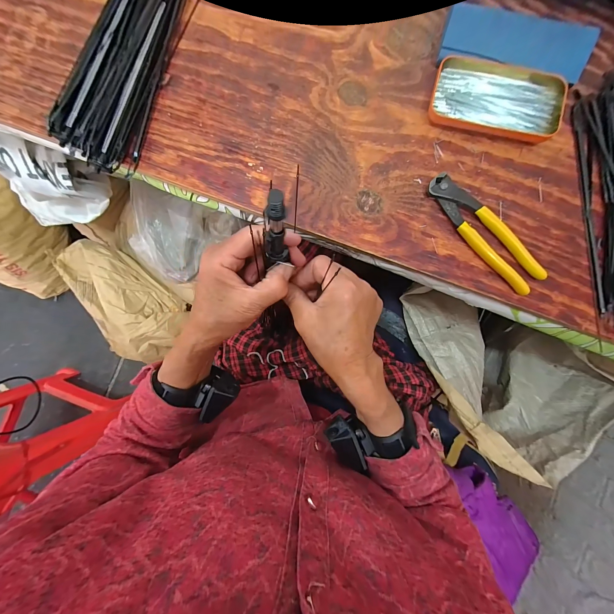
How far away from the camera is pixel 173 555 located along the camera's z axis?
0.535 ft

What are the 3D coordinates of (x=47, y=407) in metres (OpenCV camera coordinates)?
(-0.992, 0.386, 1.019)

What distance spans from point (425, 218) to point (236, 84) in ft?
0.947

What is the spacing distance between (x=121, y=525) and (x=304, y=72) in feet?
1.574

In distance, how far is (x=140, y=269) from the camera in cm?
88.7

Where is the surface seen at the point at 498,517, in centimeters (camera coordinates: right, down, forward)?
(42.7, 47.0, 59.6)

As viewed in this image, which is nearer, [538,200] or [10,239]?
[538,200]

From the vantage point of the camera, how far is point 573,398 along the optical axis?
460 millimetres

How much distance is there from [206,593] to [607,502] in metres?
0.901

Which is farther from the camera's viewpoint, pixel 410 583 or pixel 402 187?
pixel 402 187

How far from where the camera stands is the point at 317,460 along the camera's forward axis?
0.908 feet

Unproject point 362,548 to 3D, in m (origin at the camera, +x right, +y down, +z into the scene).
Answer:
(0.043, 0.185, 0.204)

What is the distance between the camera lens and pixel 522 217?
313 millimetres

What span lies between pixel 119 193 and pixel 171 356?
843 millimetres

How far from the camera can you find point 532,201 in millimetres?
314

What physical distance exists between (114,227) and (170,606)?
1046mm

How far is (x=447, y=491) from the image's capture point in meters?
0.290

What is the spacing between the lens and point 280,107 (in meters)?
0.331

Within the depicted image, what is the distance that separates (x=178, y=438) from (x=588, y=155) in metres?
0.587

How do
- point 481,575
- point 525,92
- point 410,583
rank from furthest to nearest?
point 525,92, point 481,575, point 410,583

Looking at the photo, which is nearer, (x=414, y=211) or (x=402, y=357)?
(x=414, y=211)

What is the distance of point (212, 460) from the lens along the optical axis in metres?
0.241

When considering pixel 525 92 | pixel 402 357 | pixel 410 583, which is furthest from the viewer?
pixel 402 357
